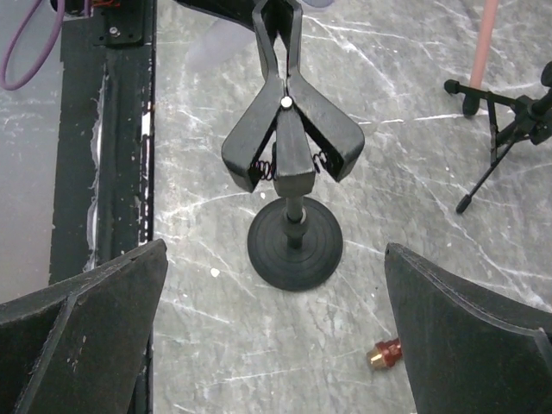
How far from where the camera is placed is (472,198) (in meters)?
0.440

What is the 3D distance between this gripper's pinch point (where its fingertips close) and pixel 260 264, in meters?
0.282

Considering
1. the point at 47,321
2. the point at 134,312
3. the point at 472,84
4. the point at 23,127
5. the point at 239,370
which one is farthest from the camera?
the point at 23,127

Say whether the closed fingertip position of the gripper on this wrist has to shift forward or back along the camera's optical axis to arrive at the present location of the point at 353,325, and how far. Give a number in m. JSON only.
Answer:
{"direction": "forward", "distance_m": 0.265}

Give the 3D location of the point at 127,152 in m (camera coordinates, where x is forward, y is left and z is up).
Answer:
(0.477, 0.188, 0.069)

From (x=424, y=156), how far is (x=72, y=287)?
43.8 cm

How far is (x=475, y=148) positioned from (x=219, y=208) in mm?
325

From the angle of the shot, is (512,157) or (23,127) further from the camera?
(23,127)

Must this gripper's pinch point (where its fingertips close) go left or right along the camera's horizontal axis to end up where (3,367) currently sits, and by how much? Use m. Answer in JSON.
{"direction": "left", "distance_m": 0.047}

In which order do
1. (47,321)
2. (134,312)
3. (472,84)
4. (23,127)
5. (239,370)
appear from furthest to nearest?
(23,127)
(472,84)
(239,370)
(134,312)
(47,321)

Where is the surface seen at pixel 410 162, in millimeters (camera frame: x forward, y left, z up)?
(455, -165, 55)

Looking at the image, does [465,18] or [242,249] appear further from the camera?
[465,18]

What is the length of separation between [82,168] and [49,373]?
44.6 centimetres

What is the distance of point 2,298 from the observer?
17.30 inches

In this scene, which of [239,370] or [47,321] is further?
[239,370]

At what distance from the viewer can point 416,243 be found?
43.2 cm

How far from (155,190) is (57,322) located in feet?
1.308

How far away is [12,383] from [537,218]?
20.05 inches

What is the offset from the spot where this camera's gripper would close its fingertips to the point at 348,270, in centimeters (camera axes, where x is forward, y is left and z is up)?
(27.9, -8.4, -5.5)

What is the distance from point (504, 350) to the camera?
0.213 feet

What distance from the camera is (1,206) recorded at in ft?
1.533

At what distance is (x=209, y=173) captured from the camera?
18.33 inches

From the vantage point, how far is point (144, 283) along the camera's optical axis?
0.421ft

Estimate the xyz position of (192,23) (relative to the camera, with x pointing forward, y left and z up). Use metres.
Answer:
(0.520, 0.115, 0.254)

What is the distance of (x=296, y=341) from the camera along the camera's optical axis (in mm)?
414

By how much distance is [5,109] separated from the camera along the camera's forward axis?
1.635 feet

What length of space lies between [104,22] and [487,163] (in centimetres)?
53.9
